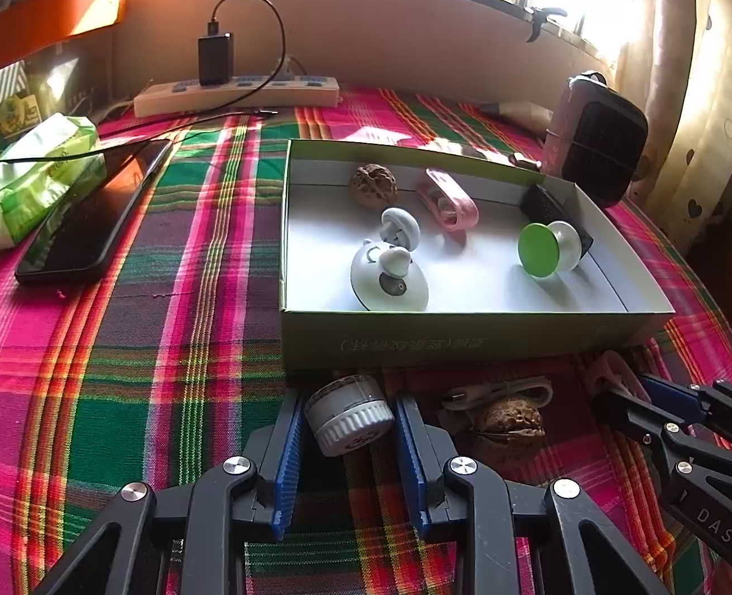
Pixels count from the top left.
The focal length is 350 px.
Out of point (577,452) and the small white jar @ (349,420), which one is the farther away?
Point (577,452).
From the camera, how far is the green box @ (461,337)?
~132 millimeters.
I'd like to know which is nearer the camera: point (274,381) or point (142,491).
Point (142,491).
